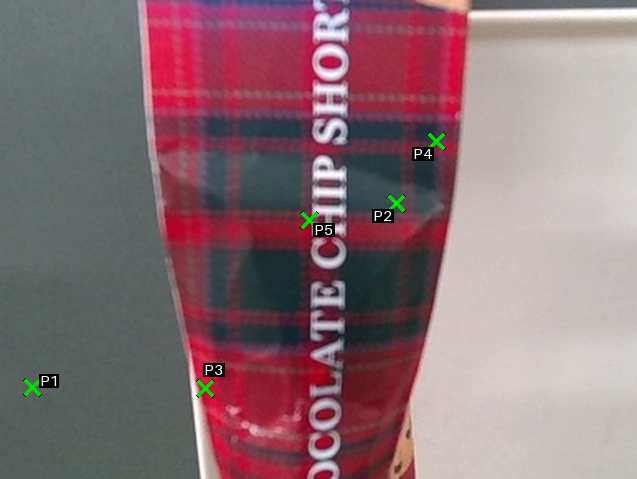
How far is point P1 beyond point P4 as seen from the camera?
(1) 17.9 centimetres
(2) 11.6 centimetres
1
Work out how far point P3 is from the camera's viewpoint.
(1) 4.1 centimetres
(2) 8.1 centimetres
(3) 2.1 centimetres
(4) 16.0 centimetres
2
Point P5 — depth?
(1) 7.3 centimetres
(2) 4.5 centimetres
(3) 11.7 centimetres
1
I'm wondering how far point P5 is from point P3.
2.6 centimetres
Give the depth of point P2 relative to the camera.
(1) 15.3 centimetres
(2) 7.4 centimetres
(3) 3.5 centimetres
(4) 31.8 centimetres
2
